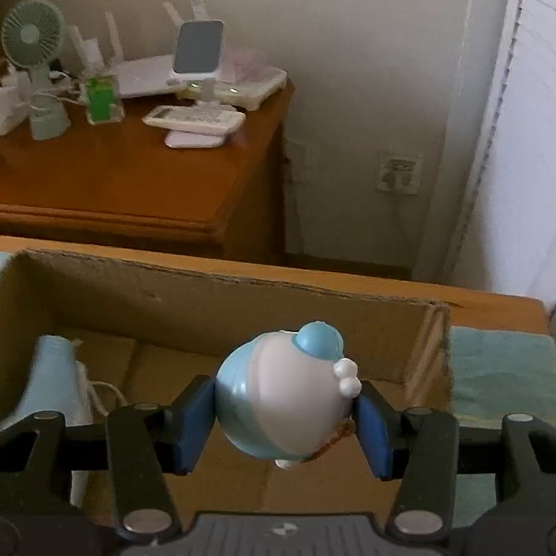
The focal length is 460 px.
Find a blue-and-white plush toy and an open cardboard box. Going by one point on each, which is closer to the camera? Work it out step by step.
Blue-and-white plush toy: at (285, 402), depth ≈ 12.2 cm
Open cardboard box: at (202, 304), depth ≈ 22.4 cm
Comparison: 12.2 < 22.4
Closer to the camera: blue-and-white plush toy
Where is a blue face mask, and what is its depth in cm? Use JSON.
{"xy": [54, 384], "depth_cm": 20.0}
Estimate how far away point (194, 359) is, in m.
0.253
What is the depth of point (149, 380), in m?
0.244
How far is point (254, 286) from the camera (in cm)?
20.8
